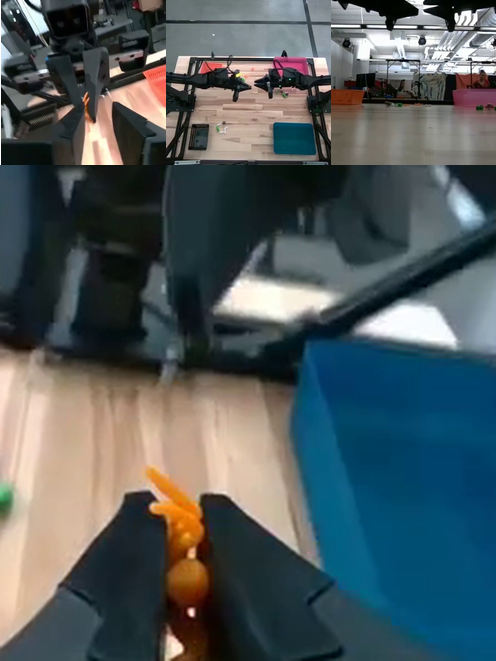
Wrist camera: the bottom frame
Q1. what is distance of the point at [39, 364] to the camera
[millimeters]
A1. 565 millimeters

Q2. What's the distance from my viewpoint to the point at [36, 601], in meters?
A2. 0.394 meters

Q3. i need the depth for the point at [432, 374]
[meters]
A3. 0.602 meters

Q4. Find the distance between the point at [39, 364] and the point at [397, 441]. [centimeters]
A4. 29.6 centimeters

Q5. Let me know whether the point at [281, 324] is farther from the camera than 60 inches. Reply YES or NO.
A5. NO

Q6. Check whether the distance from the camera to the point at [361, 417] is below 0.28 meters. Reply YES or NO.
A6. NO

